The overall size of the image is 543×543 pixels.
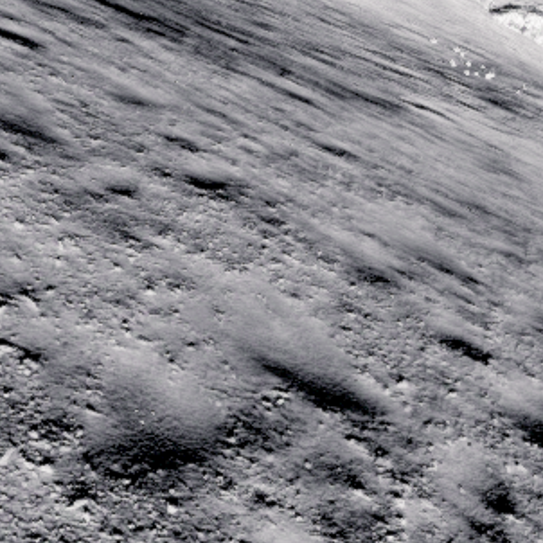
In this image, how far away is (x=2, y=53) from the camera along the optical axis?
23.5 feet

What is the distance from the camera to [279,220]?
23.2 feet

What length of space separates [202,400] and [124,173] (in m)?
3.03

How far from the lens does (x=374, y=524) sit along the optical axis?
4.06 m

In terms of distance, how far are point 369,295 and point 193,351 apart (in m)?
2.72

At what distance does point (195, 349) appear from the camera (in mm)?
4456

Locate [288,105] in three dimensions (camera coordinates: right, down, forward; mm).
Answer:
(325, -3465, 11846)

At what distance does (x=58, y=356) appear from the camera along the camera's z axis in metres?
3.70

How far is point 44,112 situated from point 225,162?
2.52 meters

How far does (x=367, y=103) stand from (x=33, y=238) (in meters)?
12.9

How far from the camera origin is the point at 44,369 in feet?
11.7

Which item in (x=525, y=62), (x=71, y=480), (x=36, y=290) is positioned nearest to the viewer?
(x=71, y=480)

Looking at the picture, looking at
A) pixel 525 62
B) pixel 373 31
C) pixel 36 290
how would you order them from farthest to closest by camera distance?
pixel 525 62, pixel 373 31, pixel 36 290

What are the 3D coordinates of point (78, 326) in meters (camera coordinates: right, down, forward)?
(-1.38, 0.39, 4.00)

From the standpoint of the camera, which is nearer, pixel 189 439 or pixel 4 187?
pixel 189 439

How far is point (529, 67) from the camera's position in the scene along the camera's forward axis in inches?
1828

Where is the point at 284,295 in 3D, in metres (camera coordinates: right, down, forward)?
(0.09, 0.21, 5.73)

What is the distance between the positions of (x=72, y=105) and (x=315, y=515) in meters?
5.46

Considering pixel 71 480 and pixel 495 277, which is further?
pixel 495 277

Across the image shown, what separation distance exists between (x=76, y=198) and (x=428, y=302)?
4202 millimetres

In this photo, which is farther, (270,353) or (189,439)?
(270,353)

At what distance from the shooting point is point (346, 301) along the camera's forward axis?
6238mm

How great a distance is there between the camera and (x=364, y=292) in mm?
6600
